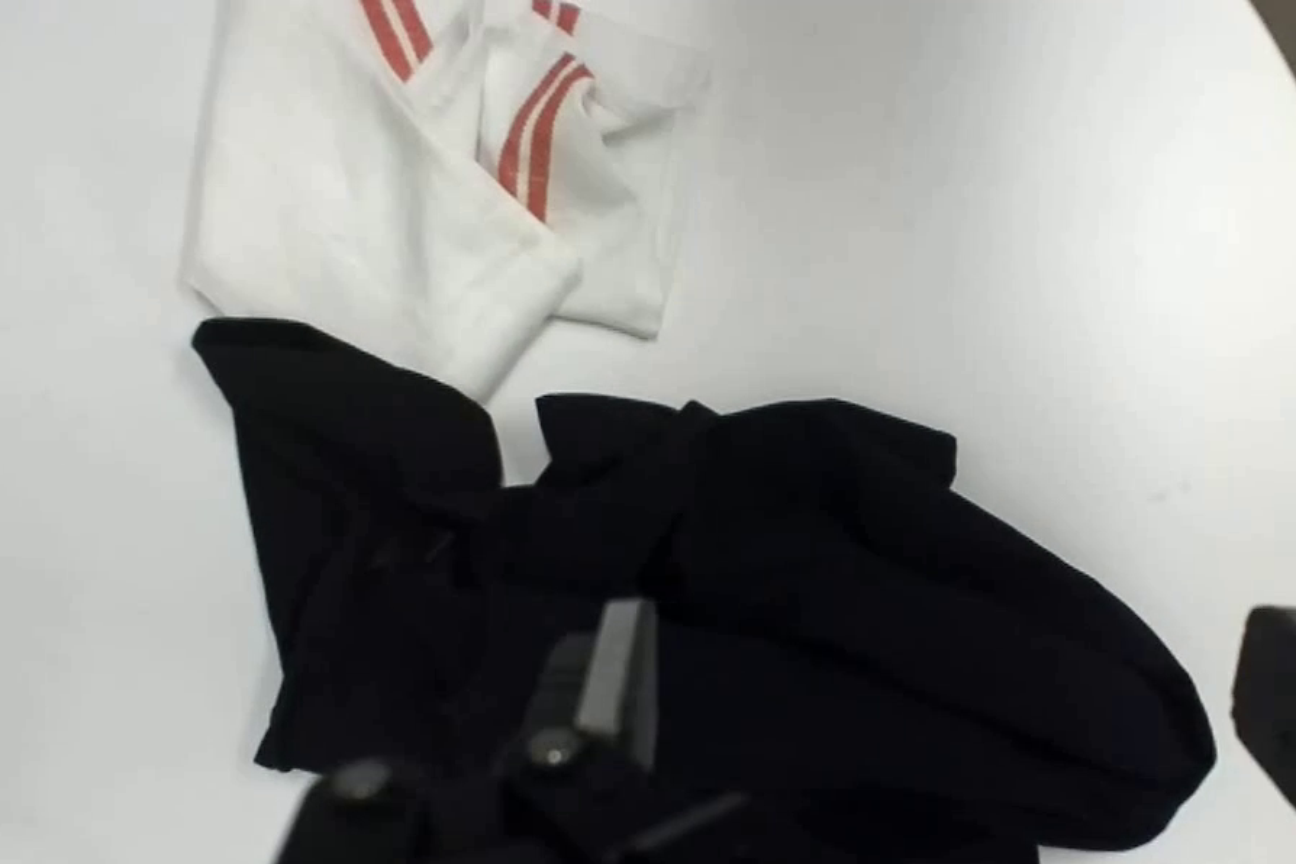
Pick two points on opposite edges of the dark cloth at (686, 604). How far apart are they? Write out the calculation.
Real size ≈ 46.0 cm
Opposite edges: (255, 537), (1191, 683)
Apparent size = √((1191 − 255)² + (683 − 537)²) = 947 px
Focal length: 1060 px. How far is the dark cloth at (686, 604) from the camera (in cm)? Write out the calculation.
Depth = focal length × real size / apparent size = 1060 × 46.0 / 947 = 51.5 cm
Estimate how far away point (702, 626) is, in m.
0.49
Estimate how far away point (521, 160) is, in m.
0.49
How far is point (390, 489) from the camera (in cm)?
48.8
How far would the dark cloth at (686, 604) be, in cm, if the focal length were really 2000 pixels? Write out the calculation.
Depth = focal length × real size / apparent size = 2000 × 46.0 / 947 = 97.1 cm
